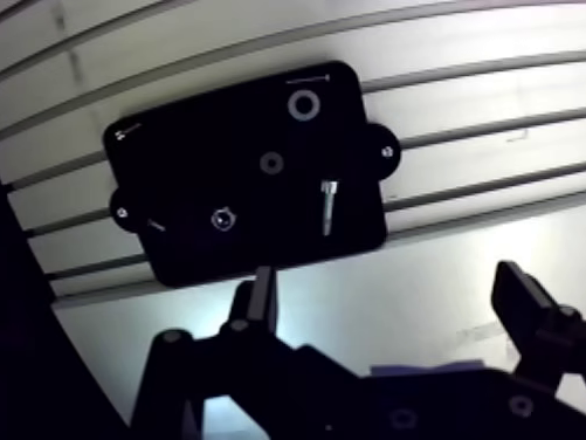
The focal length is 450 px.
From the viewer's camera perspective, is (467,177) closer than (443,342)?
Yes

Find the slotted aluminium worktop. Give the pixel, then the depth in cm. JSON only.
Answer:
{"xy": [542, 130], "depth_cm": 32.7}

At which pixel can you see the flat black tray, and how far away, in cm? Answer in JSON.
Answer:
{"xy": [202, 142], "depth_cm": 33.7}

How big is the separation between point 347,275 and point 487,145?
16.0 centimetres

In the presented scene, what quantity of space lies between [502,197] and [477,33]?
0.460 ft

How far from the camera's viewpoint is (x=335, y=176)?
0.343 meters

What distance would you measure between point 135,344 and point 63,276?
100 millimetres

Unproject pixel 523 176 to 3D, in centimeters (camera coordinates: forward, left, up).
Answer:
(34.8, -19.7, 3.8)

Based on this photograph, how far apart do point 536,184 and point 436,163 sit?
0.318 ft

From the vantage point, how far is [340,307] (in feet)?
1.288

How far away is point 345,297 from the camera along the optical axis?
0.388 m

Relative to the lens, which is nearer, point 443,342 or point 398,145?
point 398,145

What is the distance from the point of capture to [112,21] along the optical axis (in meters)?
0.309

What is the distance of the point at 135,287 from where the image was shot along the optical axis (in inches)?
15.85

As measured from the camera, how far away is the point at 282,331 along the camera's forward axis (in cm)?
40.6

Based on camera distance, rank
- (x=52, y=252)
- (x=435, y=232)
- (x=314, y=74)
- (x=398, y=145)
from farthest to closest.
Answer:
(x=52, y=252) > (x=435, y=232) > (x=398, y=145) > (x=314, y=74)

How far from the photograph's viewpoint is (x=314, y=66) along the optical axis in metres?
0.310

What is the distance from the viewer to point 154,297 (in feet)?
1.293

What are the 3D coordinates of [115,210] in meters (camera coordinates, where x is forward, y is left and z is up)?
(0.360, 0.150, 0.009)
